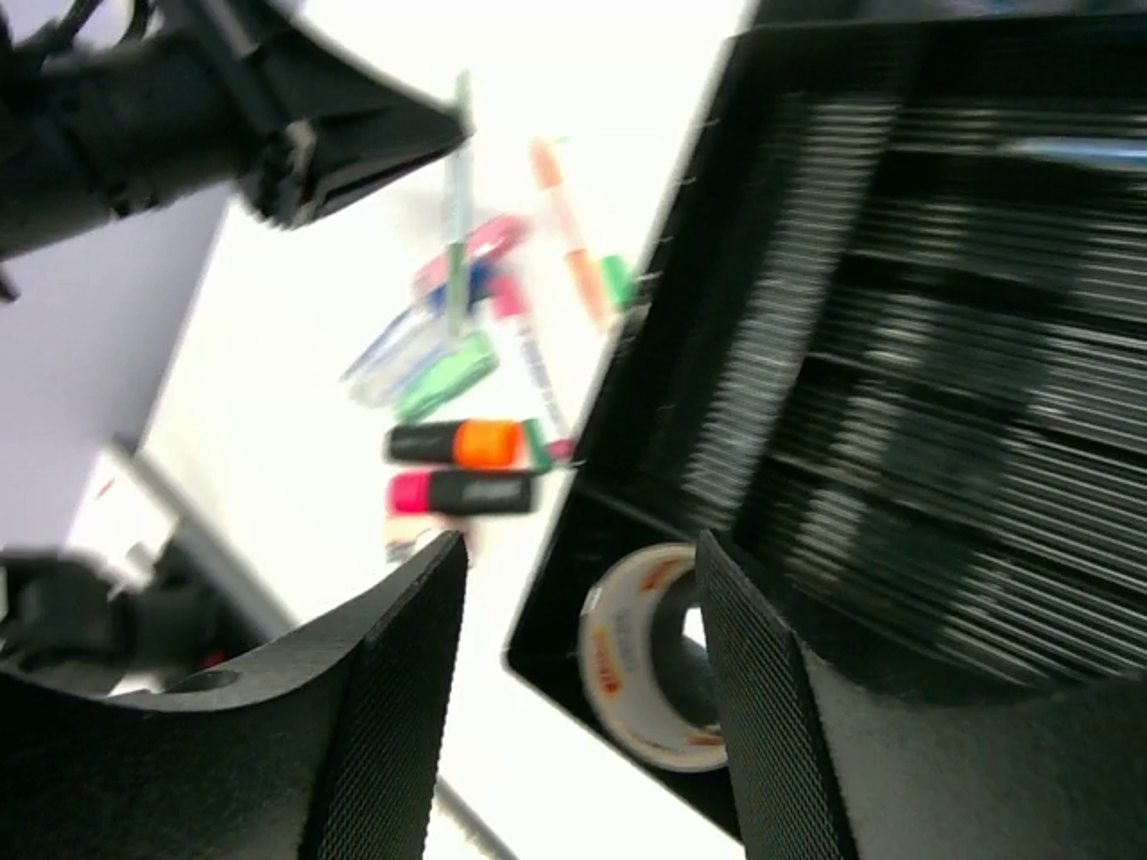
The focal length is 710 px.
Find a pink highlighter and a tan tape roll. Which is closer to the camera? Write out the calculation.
Pink highlighter: at (457, 491), depth ≈ 40.1 cm
Tan tape roll: at (642, 667), depth ≈ 31.4 cm
Compare the depths: 31.4 < 40.1
Answer: tan tape roll
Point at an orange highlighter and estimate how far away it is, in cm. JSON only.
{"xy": [470, 443], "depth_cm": 40.0}
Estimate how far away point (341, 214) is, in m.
0.55
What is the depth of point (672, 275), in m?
0.31
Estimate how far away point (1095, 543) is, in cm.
23.4
